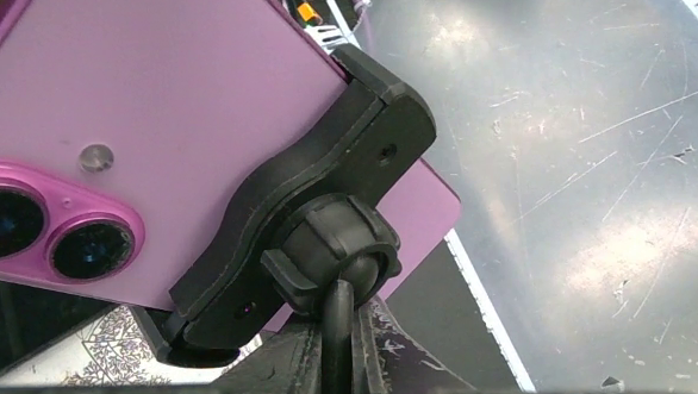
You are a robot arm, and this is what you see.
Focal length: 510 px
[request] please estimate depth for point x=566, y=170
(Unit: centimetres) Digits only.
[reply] 39.5
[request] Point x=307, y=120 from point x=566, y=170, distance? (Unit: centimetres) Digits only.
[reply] 33.5
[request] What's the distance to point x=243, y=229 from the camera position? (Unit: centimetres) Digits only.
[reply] 10.6
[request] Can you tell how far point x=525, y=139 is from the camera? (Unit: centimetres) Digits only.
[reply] 40.5
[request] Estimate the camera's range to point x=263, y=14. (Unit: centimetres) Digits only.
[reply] 9.4
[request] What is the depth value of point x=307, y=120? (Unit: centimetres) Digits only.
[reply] 11.0
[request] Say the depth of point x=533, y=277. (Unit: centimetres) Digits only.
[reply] 34.8
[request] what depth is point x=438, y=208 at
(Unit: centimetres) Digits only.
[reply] 16.7
